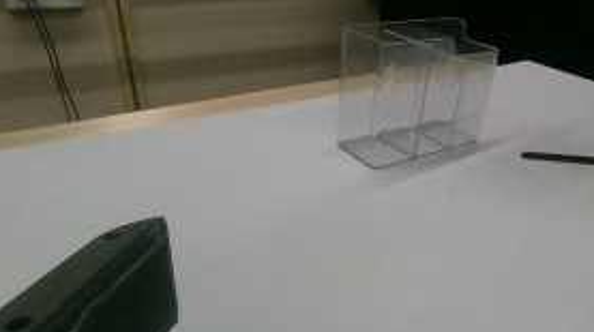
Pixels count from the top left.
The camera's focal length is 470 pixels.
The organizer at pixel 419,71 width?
~13.0 cm

